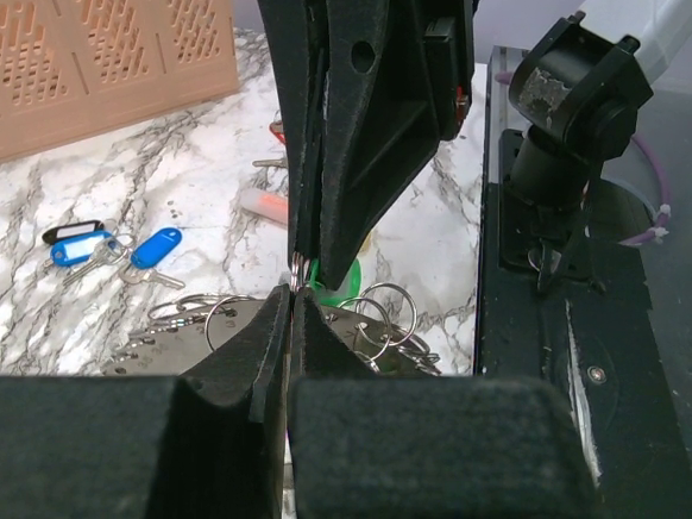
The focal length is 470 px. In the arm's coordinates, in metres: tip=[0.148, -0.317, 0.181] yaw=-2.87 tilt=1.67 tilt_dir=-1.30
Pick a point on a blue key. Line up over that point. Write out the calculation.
Blue key: pixel (167, 238)
Where the gripper would land: (299, 479)
Gap right in the picture ~ -0.113 m
Gap up in the picture ~ 0.183 m
Picture right, in the arm's axes = (cos(yaw), sin(yaw)) = (cos(-2.87), sin(-2.87)) = (-0.963, -0.268)
Picture up, in the arm's axes = (-sin(yaw), cos(yaw)) = (0.268, -0.963)
Move = gap right * picture right + gap up * picture up = -0.113 * (-0.963, -0.268) + 0.183 * (0.268, -0.963) = (0.158, -0.146) m
Goal = tip + move = (0.148, -0.317) + (0.158, -0.146) = (0.306, -0.463) m
Distance to move = sqrt(0.158**2 + (-0.146)**2) = 0.215 m
Already lined up (within 0.02 m)? 0.215 >= 0.02, so no
